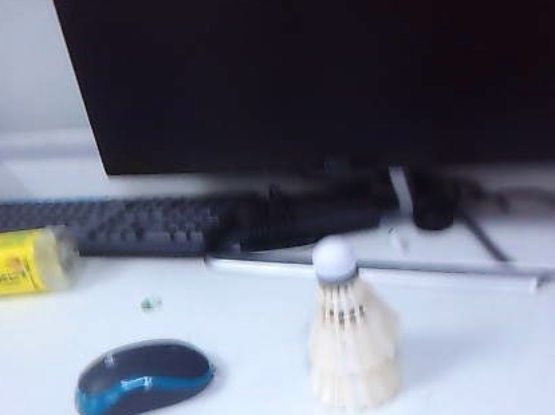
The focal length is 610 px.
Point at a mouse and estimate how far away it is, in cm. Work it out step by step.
Position in the image: (140, 378)
Opposite edges: (76, 396), (207, 358)
Apparent span = √((207 − 76)² + (396 − 358)²) = 136 px
Real span ≈ 9.5 cm
Depth = focal length × real span ÷ apparent span = 610 × 9.5 ÷ 136 = 42.6 cm
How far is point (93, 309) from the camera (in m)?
0.579
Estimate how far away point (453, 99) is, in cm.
48.2
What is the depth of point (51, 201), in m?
0.810
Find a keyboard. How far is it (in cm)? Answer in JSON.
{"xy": [150, 226], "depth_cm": 66.5}
